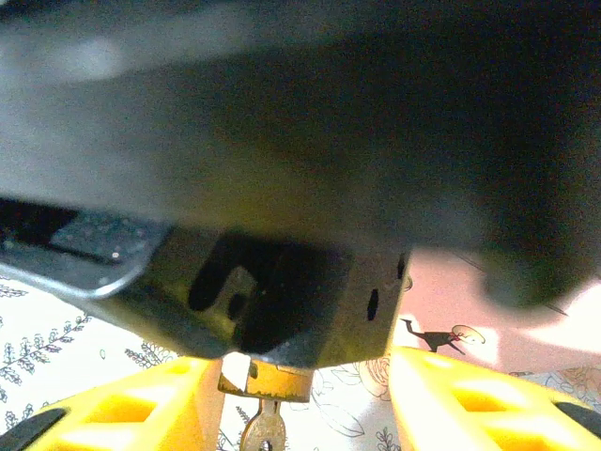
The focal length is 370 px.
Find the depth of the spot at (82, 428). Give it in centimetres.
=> 5.8 centimeters
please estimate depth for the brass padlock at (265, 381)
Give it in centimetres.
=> 7.7 centimeters
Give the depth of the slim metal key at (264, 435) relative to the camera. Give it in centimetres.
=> 8.2 centimeters
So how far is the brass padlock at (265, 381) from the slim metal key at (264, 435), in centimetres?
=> 1.6 centimeters
